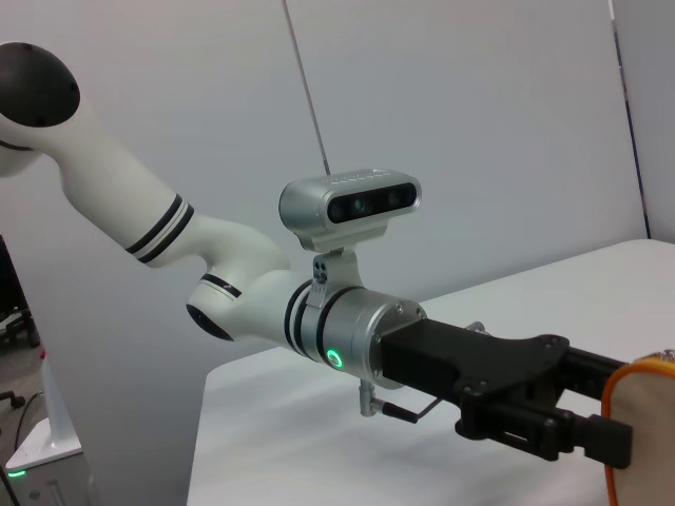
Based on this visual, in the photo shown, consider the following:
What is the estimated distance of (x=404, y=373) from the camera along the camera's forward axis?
41.4 centimetres

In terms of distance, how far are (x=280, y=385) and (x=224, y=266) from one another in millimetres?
195

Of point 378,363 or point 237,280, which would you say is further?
point 237,280

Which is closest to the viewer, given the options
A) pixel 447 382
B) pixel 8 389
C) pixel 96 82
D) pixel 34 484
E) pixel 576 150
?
pixel 447 382

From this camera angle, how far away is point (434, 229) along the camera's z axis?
0.84 meters

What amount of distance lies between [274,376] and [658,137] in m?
0.55

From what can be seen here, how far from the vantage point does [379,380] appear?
430 millimetres

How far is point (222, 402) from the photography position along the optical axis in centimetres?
67.0

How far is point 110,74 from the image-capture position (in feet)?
2.47

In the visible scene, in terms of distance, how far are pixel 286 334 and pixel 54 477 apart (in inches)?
53.44

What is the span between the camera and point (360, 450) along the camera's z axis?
50.3cm

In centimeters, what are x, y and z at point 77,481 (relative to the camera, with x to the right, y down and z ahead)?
(-64.9, 55.2, 156.8)

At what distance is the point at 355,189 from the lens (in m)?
0.42

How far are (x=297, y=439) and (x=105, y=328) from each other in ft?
1.22

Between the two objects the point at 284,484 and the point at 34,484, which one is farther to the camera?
the point at 34,484

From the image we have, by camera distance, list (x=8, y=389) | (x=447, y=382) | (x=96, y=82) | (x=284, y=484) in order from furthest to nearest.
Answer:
(x=8, y=389)
(x=96, y=82)
(x=284, y=484)
(x=447, y=382)

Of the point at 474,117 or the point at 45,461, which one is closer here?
the point at 474,117

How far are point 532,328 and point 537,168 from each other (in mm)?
277

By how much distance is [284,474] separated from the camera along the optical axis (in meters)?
0.50

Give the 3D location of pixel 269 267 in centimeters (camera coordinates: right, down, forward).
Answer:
(-6.4, 1.1, 54.0)

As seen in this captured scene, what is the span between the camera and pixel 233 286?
0.53 m

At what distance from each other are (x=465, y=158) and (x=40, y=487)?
52.99 inches

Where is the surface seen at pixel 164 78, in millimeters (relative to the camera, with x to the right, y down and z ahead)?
(-214, -209, 762)
